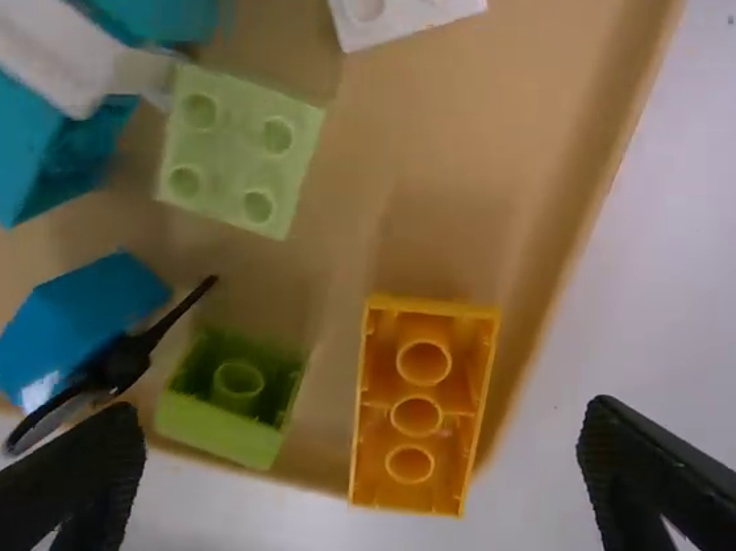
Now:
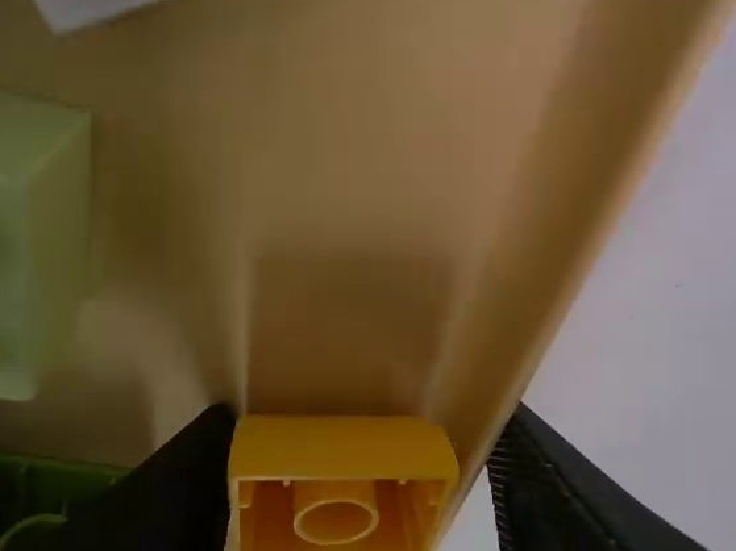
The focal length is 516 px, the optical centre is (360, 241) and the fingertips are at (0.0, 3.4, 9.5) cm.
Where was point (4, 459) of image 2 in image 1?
[216, 329]
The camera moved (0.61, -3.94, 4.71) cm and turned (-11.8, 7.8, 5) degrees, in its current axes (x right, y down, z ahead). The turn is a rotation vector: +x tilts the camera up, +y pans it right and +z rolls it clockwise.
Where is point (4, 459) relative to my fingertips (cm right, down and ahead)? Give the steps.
In image 1: (216, 329)
Lens distortion: small
Without the rotation = (216, 329) rotated by (11.8, -7.8, -5) degrees = (144, 239)
Shift in y = 239 − 459 = -220 px
Pixels from centre = 239 − 241 = -2 px
Depth = (focal length × move down − pixels from centre × move ahead) / shift = (516 × (-3.94) − (-2) × 4.71) / (-220) = (-2033.04 − (-9.42)) / (-220) = -2023.62 / (-220) = 9.2 cm
Right of the camera = (x − centre x) × depth / focal length = (4 − 360) × 9.2 / 516 = -6.3 cm
Down from the camera = (y − centre y) × depth / focal length = (459 − 241) × 9.2 / 516 = 3.9 cm
Offset = (right, down, depth) − fingertips = (-6.3, 3.9, 9.2) − (0.0, 3.4, 9.5) = (-6.3, 0.5, -0.3) cm
Between the fingers? no
